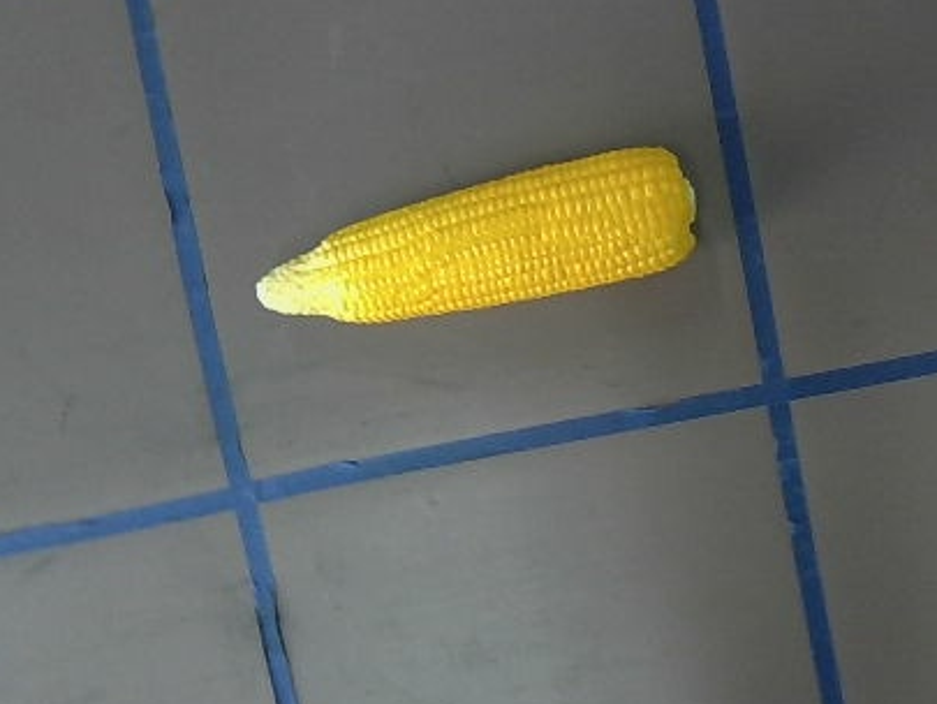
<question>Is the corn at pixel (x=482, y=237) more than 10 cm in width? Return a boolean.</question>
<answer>False</answer>
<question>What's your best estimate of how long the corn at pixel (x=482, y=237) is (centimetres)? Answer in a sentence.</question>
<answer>Lengthwise, the corn at pixel (x=482, y=237) comes in at around 18.5 cm.</answer>
